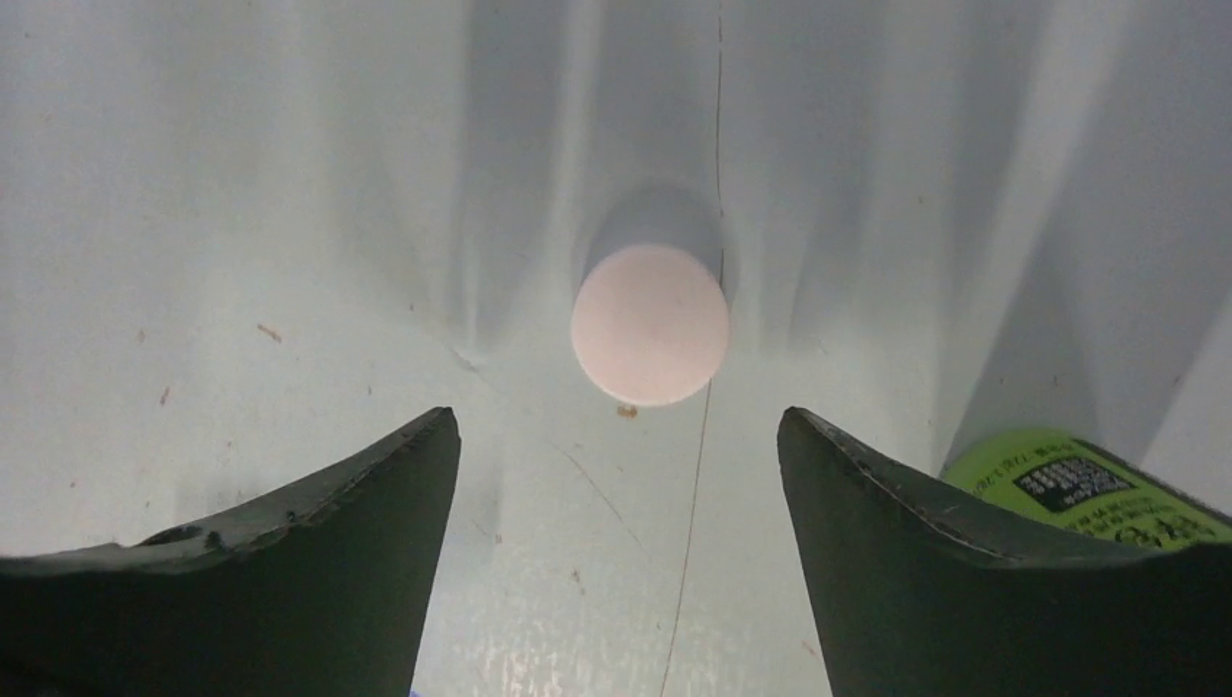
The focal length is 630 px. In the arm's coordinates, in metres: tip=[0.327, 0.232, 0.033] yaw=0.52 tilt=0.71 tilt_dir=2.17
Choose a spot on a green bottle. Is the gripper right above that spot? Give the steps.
Green bottle: pixel (1033, 471)
Spot straight below the gripper: (624, 402)
Error right in the picture ≈ 0.097 m
Error up in the picture ≈ -0.010 m
Picture right, in the arm's axes = (cos(yaw), sin(yaw)) = (cos(0.52), sin(0.52)) = (0.868, 0.497)
Picture up, in the arm's axes = (-sin(yaw), cos(yaw)) = (-0.497, 0.868)
Move = error right × picture right + error up × picture up = 0.097 × (0.868, 0.497) + (-0.010) × (-0.497, 0.868) = (0.089, 0.040) m
Goal = tip + move = (0.327, 0.232) + (0.089, 0.040) = (0.416, 0.272) m
Distance to move = √(0.089² + 0.040²) = 0.098 m
Lined up (within 0.02 m)? 0.098 ≥ 0.02, so no
